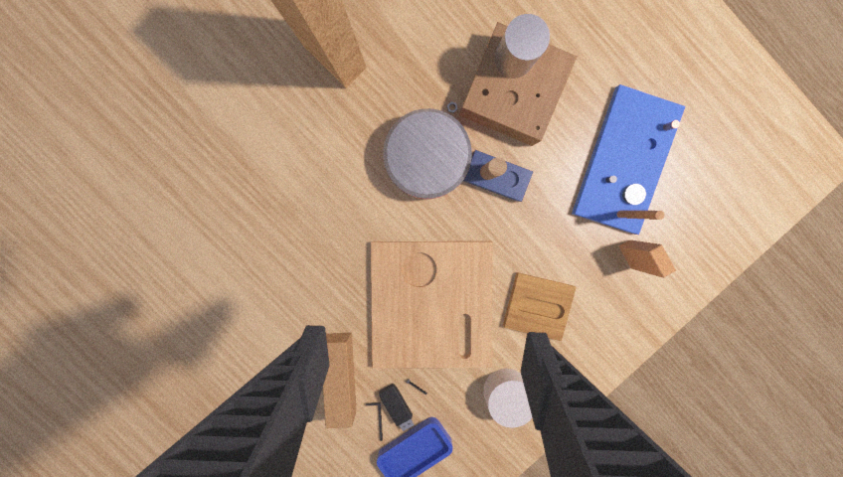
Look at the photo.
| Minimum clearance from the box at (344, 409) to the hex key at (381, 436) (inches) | 0.4 |
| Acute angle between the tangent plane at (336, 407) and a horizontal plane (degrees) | 0 |
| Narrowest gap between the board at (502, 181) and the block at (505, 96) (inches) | 1.0 |
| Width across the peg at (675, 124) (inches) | 0.3 |
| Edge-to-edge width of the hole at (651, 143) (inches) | 0.4 |
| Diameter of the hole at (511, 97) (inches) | 0.5 |
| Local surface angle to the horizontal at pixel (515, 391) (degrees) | 0 |
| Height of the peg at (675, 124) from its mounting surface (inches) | 0.6 |
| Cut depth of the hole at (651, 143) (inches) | 0.2 |
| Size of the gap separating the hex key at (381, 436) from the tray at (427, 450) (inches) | 0.3 |
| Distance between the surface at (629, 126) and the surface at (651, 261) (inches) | 5.4 |
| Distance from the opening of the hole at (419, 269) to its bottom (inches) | 0.2 |
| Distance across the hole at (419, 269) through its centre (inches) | 1.4 |
